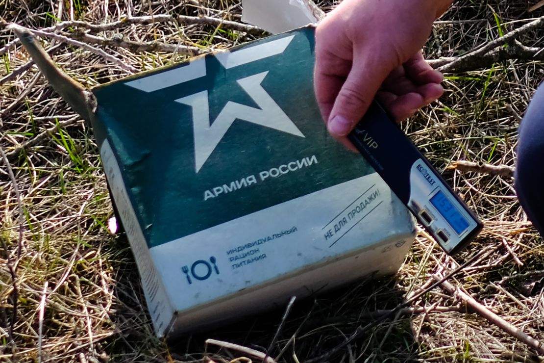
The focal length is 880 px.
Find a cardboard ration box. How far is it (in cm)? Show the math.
Pixel: (240, 185)
Endpoints: (103, 85), (392, 272)
Apparent size = √((392 - 103)² + (272 - 85)²) = 344 px
Physical size ≈ 29.0 cm
Depth = focal length · physical size / apparent size = 880 · 29.0 / 344 = 74.2 cm
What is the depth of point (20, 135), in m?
0.928
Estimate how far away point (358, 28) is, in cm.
70.3
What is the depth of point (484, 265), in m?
0.810
